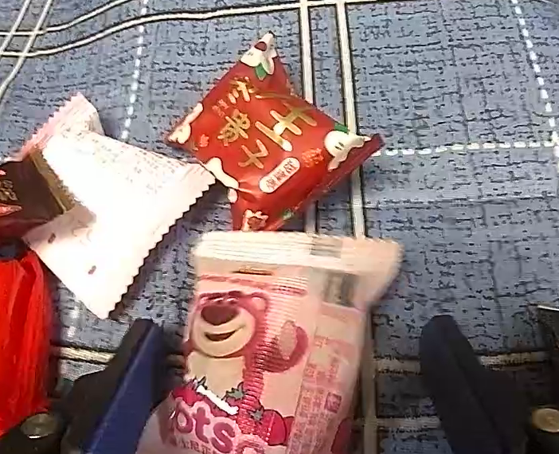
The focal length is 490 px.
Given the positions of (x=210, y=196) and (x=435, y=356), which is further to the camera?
(x=210, y=196)

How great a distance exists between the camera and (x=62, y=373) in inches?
4.86

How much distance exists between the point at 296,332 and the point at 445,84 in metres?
0.106

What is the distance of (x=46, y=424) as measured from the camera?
0.073 metres

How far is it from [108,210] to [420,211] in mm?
94

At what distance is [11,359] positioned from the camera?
109 mm

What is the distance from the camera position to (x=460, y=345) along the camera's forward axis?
0.322 ft

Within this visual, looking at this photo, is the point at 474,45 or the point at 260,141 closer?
the point at 260,141

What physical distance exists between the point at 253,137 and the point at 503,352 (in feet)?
0.301

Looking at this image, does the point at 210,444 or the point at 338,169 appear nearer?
the point at 210,444

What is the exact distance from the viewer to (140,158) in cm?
14.8

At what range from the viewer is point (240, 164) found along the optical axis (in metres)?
0.137

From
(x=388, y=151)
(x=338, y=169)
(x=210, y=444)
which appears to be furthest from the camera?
(x=388, y=151)

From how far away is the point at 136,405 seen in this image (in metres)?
0.089

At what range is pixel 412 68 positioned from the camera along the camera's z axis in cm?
16.5

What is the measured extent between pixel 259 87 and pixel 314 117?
21 millimetres

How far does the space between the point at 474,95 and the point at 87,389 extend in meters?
0.147

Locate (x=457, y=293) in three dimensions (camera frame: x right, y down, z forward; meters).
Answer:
(0.049, 0.019, 0.128)

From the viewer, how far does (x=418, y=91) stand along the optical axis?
0.161 meters

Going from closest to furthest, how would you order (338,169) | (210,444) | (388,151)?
(210,444), (338,169), (388,151)

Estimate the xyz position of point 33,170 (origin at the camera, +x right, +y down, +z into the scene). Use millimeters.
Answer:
(-79, -17, 142)

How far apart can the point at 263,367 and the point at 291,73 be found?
0.366 ft

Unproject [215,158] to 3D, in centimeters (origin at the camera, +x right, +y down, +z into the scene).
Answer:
(-1.9, -2.0, 14.0)
